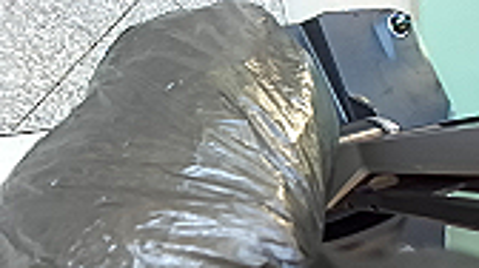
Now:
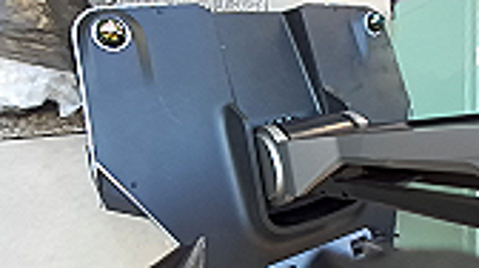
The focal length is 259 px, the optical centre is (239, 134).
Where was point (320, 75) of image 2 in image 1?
[343, 82]
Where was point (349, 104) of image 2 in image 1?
[377, 109]
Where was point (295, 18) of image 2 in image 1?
[314, 28]
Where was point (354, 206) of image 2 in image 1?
[393, 221]
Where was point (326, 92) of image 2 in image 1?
[352, 99]
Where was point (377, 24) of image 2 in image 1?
[403, 24]
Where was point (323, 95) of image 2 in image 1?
[349, 103]
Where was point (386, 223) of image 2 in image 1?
[434, 239]
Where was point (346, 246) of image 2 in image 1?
hidden
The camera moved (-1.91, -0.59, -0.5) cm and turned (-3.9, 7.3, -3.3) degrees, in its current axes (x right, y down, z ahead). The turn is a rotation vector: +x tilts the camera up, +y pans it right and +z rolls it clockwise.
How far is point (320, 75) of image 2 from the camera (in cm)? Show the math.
Match in image 1: (343, 82)
Lens distortion: small
Corrected for the turn = (343, 82) rotated by (3.9, -7.3, 3.3) degrees = (311, 71)
Parallax in x = 311 - 320 = -9 px, too small to triangulate
Depth by eye ~ 54.4 cm
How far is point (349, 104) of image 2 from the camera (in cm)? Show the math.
Match in image 1: (377, 109)
Lens distortion: small
Corrected for the turn = (377, 109) rotated by (3.9, -7.3, 3.3) degrees = (340, 100)
Parallax in x = 340 - 349 = -9 px, too small to triangulate
Depth by eye ~ 54.6 cm
